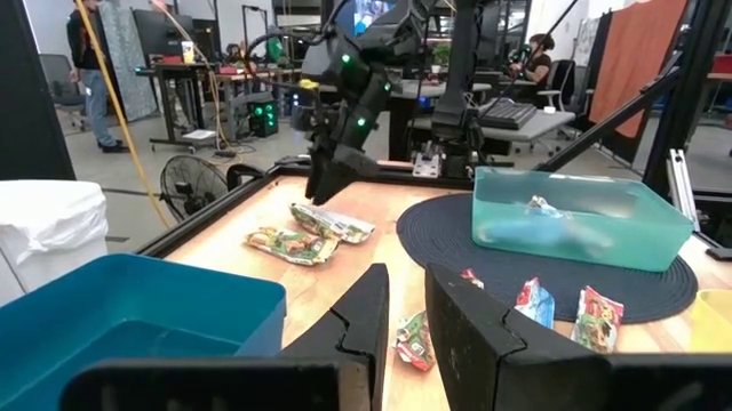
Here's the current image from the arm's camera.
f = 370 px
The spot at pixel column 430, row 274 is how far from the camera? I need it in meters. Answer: 0.098
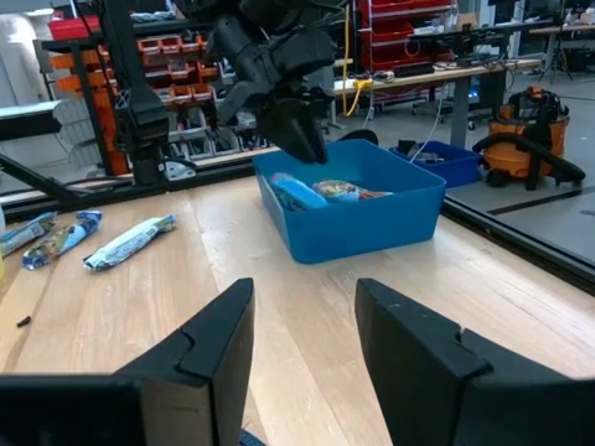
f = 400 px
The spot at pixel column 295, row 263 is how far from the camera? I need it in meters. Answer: 0.461
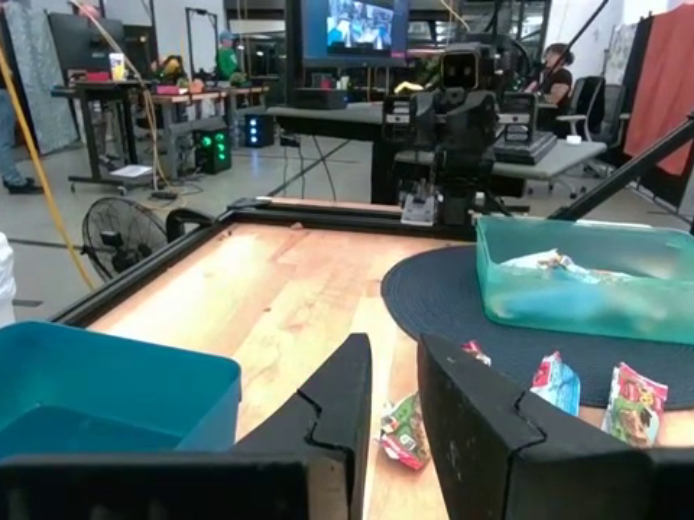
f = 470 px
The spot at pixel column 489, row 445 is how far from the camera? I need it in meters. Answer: 0.065
